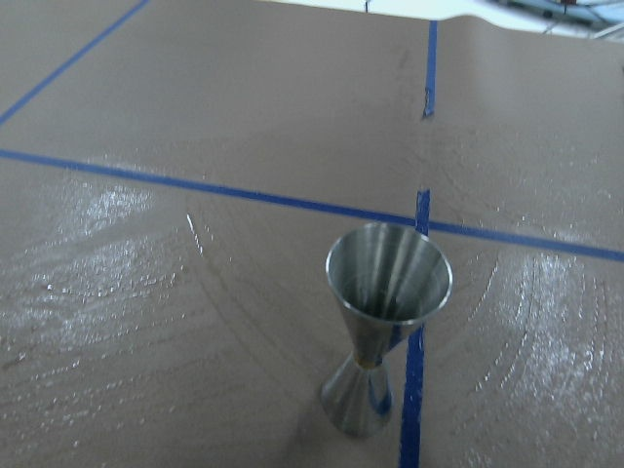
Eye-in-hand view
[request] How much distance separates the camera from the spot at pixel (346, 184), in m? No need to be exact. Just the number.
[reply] 0.38
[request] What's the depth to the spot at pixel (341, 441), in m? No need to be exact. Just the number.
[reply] 0.24
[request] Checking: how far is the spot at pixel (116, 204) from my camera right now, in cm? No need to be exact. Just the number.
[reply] 36
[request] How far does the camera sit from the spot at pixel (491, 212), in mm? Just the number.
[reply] 367
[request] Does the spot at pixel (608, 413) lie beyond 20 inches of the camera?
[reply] No
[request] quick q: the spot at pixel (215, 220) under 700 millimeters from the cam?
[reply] Yes
